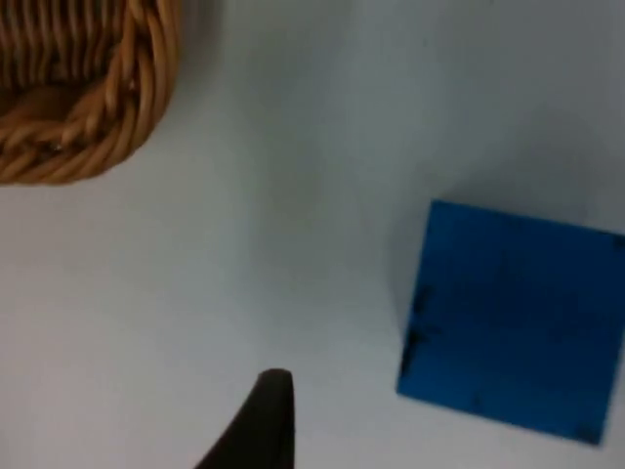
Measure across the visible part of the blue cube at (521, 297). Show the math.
True size ≈ 5.0 cm
Edges: (498, 420), (537, 219)
Size in pixels = sqrt((537 - 498)^2 + (420 - 219)^2) = 205 px
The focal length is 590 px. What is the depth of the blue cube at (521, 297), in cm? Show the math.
Depth = focal length * true size / size in pixels = 590 * 5.0 / 205 = 14.4 cm
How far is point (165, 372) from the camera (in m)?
0.22
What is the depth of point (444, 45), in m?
0.19
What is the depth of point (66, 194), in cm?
22.2
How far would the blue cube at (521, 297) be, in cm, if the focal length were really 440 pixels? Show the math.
Depth = focal length * true size / size in pixels = 440 * 5.0 / 205 = 10.7 cm
